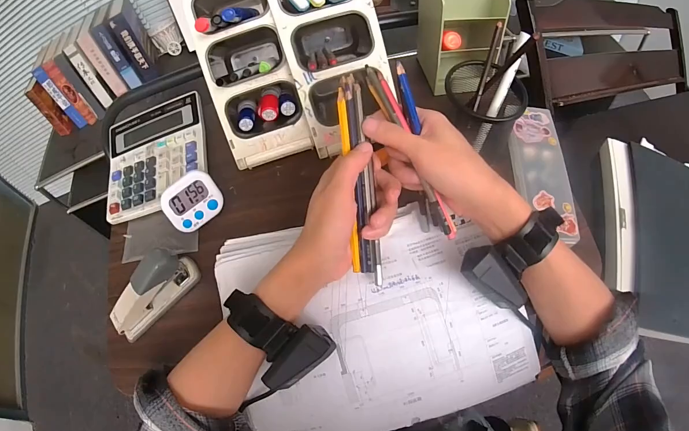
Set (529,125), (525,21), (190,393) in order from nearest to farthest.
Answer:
1. (190,393)
2. (529,125)
3. (525,21)

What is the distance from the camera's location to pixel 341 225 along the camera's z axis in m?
0.287

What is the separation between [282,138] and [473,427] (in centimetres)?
48.9

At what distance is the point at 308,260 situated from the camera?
28.5 cm

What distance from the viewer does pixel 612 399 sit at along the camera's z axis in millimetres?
214

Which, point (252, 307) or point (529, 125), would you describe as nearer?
point (252, 307)

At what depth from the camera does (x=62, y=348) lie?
1019 mm

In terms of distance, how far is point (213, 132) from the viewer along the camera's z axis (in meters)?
0.446

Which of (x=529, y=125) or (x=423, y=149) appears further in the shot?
(x=529, y=125)

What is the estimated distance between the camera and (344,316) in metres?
0.323

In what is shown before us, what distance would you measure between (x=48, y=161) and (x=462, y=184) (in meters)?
1.075

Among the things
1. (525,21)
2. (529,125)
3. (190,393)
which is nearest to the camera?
(190,393)

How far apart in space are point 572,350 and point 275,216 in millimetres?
337

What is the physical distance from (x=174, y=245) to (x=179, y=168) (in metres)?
0.098

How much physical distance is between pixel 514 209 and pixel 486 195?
0.092 ft

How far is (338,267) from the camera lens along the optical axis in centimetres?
30.1

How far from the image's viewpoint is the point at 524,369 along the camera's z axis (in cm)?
29.6

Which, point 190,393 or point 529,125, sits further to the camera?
point 529,125

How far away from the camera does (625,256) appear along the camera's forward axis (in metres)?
0.376

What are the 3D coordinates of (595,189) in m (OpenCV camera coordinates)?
(0.433, -0.042, 0.499)

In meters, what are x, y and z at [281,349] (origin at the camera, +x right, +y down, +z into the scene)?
(-0.053, 0.114, 0.284)

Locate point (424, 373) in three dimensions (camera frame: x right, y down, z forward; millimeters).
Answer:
(75, 146, 300)

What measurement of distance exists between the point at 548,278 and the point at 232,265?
0.302m
